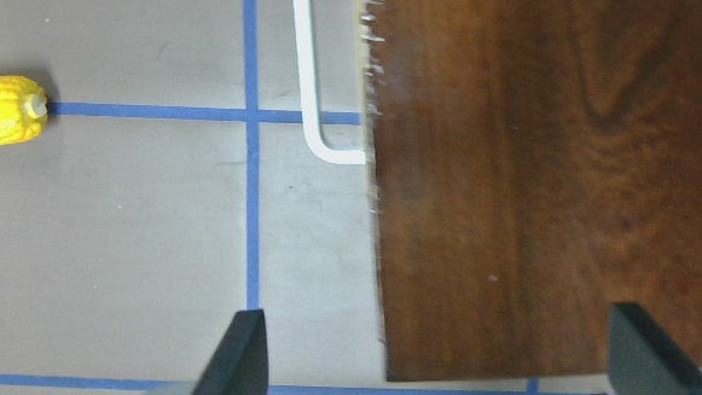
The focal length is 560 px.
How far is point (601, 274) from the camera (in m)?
0.25
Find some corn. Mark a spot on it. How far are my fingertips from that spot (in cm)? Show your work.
Where the fingertips would meet: pixel (433, 319), depth: about 16.0 cm
Corn: pixel (22, 98), depth: about 41.3 cm
Forward = object depth - fingertip depth = 41.3 - 16.0 = 25.3 cm
Right of the fingertips: about -28.4 cm
Down from the fingertips: about -7.2 cm
Straight-line distance = sqrt(forward^2 + right^2 + down^2) = sqrt(25.3^2 + (-28.4)^2 + (-7.2)^2) = 38.7 cm
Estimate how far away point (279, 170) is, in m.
0.46
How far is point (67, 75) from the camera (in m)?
0.45
